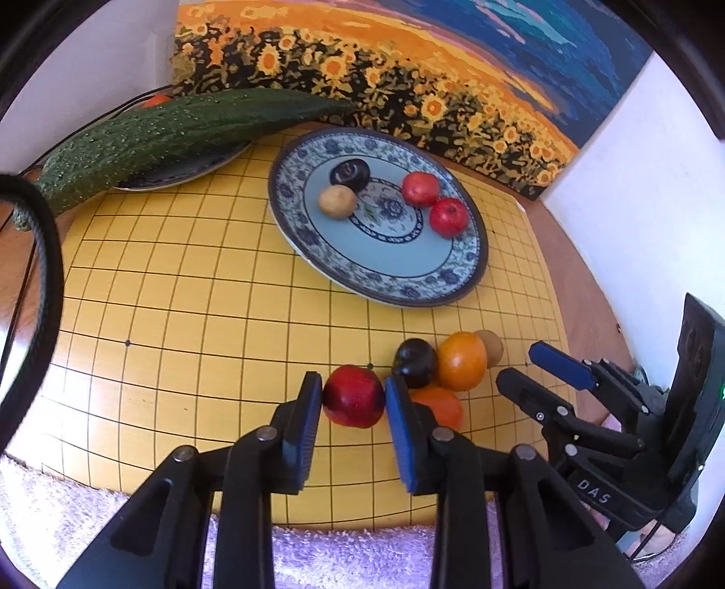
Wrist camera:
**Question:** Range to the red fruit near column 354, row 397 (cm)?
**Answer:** 11.3 cm

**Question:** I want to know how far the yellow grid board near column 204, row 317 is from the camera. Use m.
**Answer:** 0.138 m

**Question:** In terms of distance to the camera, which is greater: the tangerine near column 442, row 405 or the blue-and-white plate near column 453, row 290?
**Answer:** the blue-and-white plate

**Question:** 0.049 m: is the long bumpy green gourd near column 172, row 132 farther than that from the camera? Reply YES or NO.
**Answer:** YES

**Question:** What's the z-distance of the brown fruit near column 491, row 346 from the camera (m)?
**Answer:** 0.162 m

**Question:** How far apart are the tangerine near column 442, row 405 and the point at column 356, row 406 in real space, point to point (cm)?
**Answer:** 4.8 cm

